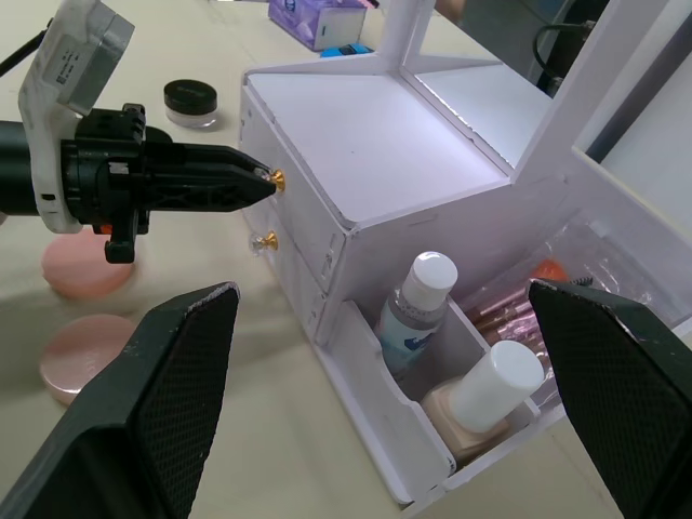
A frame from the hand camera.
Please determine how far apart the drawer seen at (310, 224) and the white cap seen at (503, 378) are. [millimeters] About 130 millimeters apart.
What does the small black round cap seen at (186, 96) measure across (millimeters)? About 51 millimeters, judging by the image.
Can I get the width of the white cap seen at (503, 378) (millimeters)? About 24 millimeters across.
